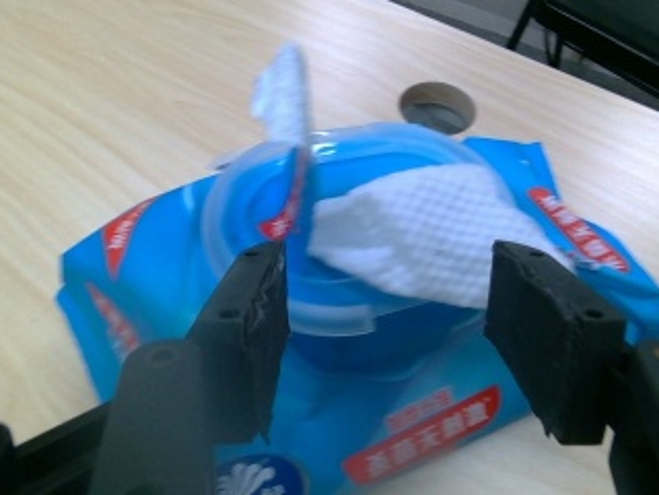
camera-to-point at 402,283 distance ... 12.8 centimeters.
nearest pick (the point at 299,209, the point at 73,186) ... The point at 299,209.
range the point at 299,209 to the white wipe at pixel 423,238 ... 3.9 centimeters.
estimated 3D distance, the point at 182,275 to the point at 402,283 ... 6.6 centimeters.
the point at 182,275 depth from viewpoint ... 13.8 centimeters.
the white wipe at pixel 423,238 depth from viewpoint ... 13.0 centimeters.
distance between the point at 73,186 and the point at 373,234 ... 19.7 centimeters.
camera range to the point at 414,256 ... 12.9 centimeters.
